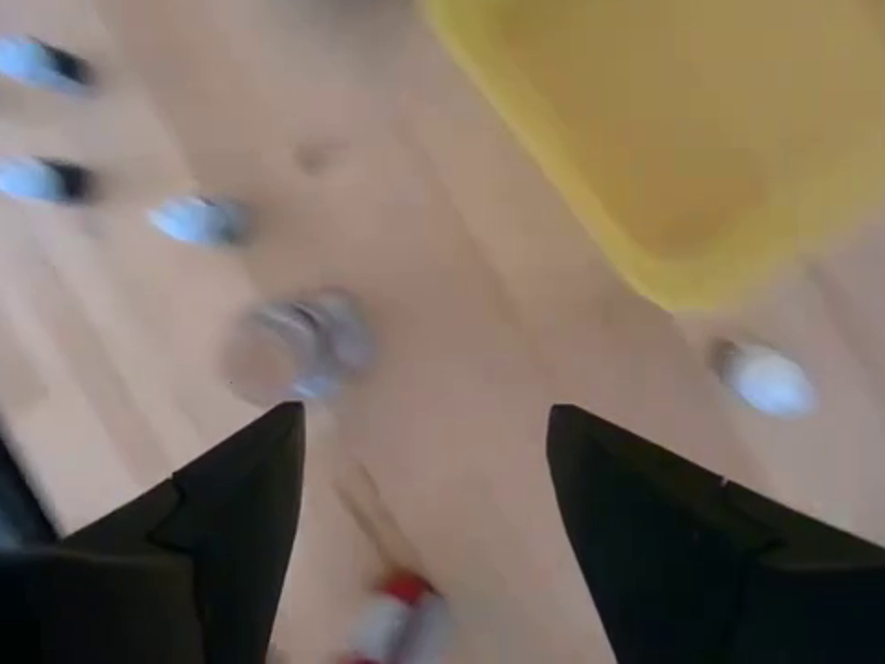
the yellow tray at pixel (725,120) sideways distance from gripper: 108 mm to the right
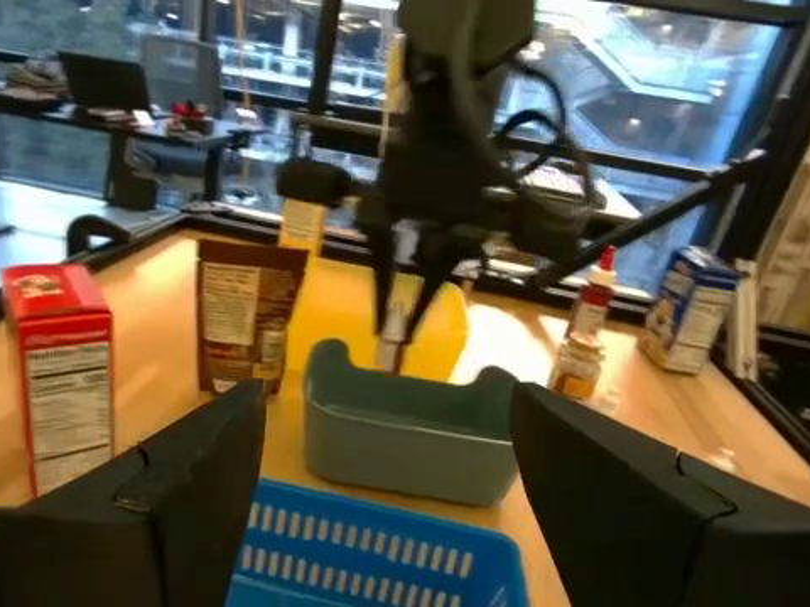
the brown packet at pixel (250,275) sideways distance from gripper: 72 mm to the left
